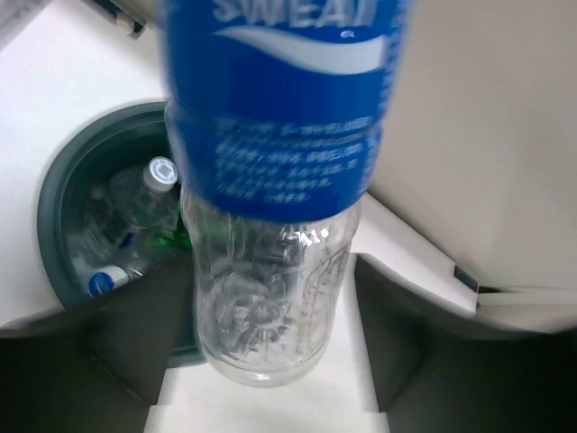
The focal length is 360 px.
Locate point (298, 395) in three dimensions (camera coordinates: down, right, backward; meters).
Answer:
(0.301, 0.030, -0.605)

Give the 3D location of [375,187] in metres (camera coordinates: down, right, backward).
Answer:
(-0.071, 0.202, -0.762)

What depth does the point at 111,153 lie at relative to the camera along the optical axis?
316 millimetres

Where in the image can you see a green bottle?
[168,239]

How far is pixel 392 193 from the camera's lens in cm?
75.9

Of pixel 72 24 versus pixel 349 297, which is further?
pixel 349 297

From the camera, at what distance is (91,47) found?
53.0 centimetres

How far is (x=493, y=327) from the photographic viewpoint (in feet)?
0.232

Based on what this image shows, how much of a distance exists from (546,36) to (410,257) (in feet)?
1.734

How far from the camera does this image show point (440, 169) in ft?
2.097

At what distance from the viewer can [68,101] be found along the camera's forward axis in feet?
1.639

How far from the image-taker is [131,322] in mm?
99

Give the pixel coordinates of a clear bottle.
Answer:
(149, 194)

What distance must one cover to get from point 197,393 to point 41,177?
372 millimetres

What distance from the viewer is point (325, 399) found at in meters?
0.630

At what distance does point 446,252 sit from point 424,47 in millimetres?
579

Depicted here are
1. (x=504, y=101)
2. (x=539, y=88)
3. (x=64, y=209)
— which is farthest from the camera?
(x=504, y=101)

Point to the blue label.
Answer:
(279, 108)

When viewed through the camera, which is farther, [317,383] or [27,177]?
[317,383]

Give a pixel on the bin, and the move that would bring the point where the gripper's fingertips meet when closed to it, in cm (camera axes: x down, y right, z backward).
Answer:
(56, 194), offset (-3.6, -16.5, -11.6)
